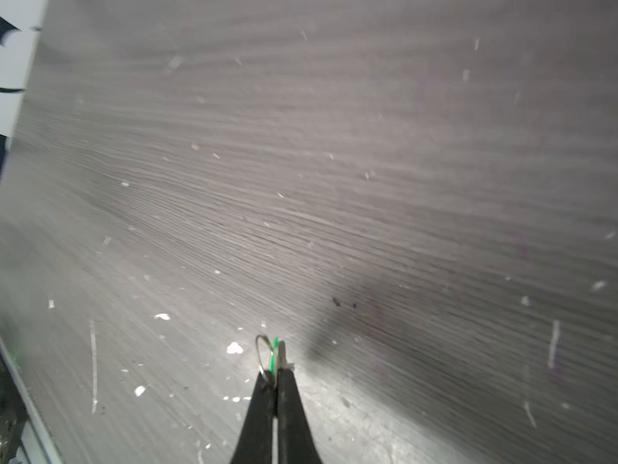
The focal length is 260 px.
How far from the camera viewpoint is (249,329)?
0.162 m

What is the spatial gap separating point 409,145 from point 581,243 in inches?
2.91

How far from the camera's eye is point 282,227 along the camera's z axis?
0.535 ft

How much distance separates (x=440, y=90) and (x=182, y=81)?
20.7cm

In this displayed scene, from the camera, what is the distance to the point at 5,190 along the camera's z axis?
14.88 inches

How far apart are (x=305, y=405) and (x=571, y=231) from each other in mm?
138

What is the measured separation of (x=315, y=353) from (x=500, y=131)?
5.24 inches

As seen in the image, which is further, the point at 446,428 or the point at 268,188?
the point at 268,188

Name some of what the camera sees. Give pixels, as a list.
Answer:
- green tag [272, 358]

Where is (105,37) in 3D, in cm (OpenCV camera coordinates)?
(-25.4, -22.8, 29.5)

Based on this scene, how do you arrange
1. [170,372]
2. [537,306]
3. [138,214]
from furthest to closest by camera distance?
[138,214]
[170,372]
[537,306]

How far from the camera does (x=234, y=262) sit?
17.3 cm

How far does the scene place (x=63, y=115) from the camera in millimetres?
318

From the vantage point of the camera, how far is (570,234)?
115 millimetres

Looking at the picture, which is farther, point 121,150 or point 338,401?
point 121,150

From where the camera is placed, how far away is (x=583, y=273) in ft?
0.367

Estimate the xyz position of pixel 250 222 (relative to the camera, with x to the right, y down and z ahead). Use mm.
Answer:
(-41, -6, 173)

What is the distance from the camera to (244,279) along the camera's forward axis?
16.9cm
